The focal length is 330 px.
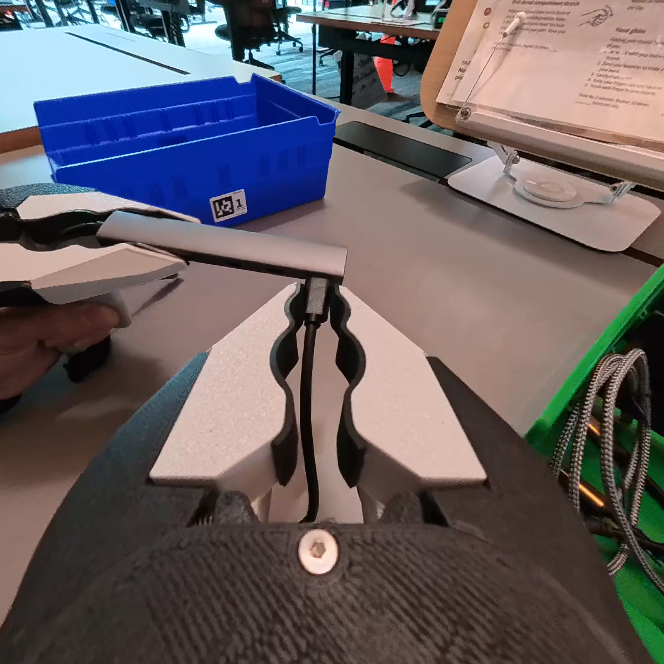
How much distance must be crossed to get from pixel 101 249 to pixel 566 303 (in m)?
0.37

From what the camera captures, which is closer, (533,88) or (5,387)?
(5,387)

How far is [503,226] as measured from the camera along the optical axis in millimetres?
406

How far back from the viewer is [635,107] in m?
0.29

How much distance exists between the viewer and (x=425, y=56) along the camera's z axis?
5.076 ft

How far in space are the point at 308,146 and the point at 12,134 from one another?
0.52 metres

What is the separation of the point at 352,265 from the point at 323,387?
149 mm

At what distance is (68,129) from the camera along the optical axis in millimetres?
378

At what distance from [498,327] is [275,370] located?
0.864 ft

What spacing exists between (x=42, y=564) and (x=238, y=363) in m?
0.05

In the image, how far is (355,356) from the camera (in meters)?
0.10

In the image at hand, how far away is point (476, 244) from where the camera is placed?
0.38 metres

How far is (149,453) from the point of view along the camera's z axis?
2.64 inches

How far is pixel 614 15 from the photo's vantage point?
288 mm

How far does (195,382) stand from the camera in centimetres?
8.3

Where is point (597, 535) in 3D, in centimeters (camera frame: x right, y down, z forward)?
(14.5, 11.1, 19.5)

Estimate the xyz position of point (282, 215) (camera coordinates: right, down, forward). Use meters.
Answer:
(-0.062, -0.146, 0.404)

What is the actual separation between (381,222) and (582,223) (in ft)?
0.78

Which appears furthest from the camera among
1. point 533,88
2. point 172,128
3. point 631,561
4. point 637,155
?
point 172,128

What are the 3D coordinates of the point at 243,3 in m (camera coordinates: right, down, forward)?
(-0.776, -2.854, 2.735)

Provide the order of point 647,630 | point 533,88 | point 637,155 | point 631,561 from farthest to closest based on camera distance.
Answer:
point 533,88, point 637,155, point 631,561, point 647,630

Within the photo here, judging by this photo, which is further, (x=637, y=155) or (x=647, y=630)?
(x=637, y=155)
